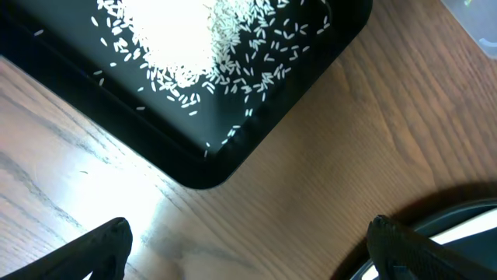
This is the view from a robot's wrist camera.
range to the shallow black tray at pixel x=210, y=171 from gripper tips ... 0.108 metres.
